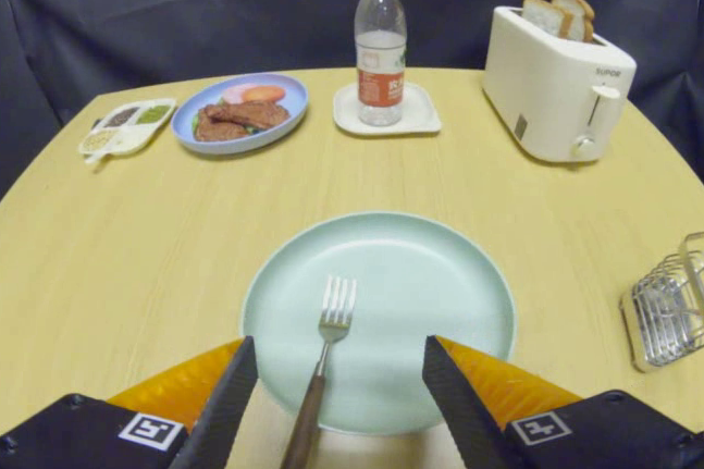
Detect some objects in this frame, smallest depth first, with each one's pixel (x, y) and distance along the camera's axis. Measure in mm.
1. light green plate: [418, 278]; 281 mm
2. white toaster: [562, 99]; 315 mm
3. cooked steak: [208, 128]; 449 mm
4. cooked steak: [262, 115]; 455 mm
5. white tray: [419, 114]; 479 mm
6. blue plate: [295, 101]; 503 mm

